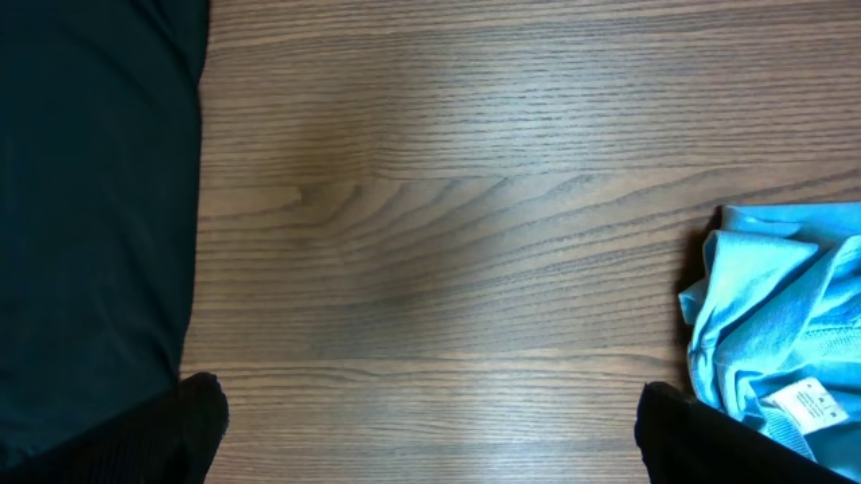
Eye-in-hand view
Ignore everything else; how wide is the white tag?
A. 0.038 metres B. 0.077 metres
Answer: A
